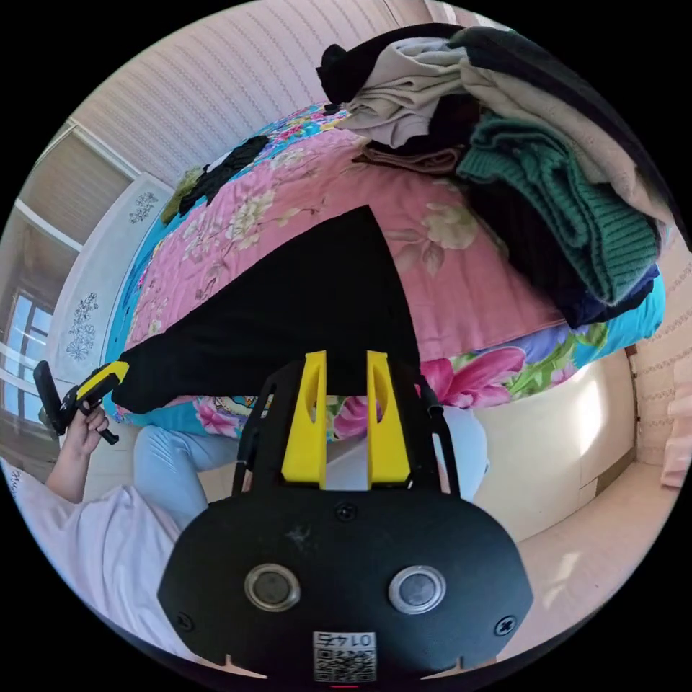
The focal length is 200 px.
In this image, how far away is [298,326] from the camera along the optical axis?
27.0 cm

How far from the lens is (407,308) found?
0.231m

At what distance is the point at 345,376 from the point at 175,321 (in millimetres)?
501

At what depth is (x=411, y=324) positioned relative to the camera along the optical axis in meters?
0.228

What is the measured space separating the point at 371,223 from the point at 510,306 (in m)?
0.229

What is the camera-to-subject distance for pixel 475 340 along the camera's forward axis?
0.674ft

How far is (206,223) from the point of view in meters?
0.525

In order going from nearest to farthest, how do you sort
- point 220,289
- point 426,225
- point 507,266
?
point 507,266 < point 426,225 < point 220,289

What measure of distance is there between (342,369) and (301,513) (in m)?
0.199

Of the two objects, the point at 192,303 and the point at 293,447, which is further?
the point at 192,303

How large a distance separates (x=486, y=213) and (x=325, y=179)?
0.352 metres

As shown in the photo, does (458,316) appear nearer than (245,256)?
Yes

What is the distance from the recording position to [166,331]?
0.414 metres

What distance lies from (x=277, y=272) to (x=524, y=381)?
0.415 metres

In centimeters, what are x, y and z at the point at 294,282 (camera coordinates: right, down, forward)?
(-8.0, -10.8, 28.8)

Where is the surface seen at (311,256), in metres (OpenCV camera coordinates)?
(-0.057, -0.150, 0.291)

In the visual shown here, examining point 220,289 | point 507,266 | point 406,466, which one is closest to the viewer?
point 406,466

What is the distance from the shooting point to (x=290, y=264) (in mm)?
300

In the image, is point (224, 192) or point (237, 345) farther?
point (224, 192)

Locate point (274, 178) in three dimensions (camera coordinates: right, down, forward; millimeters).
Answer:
(-215, -513, 439)

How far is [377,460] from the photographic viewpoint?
63mm

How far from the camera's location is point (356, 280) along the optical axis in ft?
0.842

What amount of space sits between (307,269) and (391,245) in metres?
0.127
